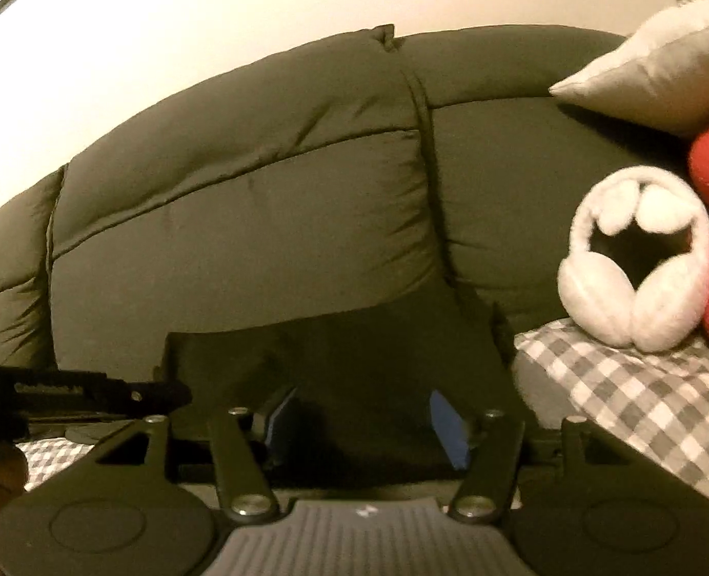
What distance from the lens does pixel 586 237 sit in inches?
13.48

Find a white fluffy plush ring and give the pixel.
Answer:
(639,261)

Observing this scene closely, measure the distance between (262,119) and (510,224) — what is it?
0.303 m

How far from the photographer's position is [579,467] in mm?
59

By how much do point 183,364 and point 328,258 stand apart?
0.541 feet

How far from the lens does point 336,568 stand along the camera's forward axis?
4.1cm

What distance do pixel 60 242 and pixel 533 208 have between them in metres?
0.667

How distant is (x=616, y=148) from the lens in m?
0.368

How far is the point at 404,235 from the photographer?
0.369 meters

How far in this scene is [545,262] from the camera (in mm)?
377

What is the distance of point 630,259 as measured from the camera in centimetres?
32.9

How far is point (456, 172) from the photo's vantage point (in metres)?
0.412

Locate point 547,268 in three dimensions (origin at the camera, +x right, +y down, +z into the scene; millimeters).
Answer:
(209, -22, 376)

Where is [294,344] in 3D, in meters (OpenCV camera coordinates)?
(-0.040, 0.037, 0.248)

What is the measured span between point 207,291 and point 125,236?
162 mm

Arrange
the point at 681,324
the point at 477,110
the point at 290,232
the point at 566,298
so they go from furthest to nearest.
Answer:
the point at 477,110 → the point at 290,232 → the point at 566,298 → the point at 681,324

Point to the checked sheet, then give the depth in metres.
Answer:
(644,399), 0.208 metres

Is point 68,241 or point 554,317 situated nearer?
point 554,317

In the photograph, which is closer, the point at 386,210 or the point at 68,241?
the point at 386,210
